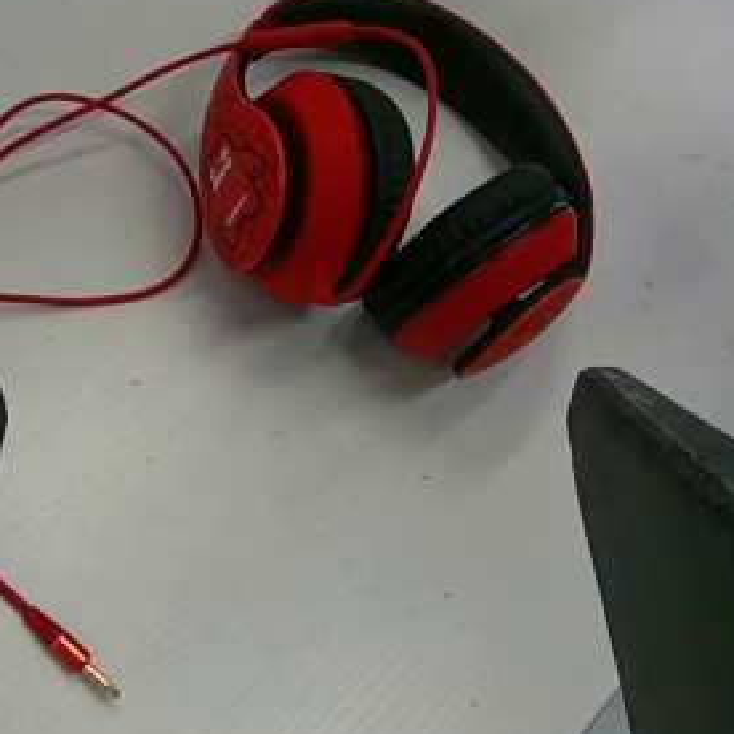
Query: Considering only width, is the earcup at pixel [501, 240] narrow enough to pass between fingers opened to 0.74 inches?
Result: No.
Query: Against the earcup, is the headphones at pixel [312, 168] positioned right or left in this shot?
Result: Left.
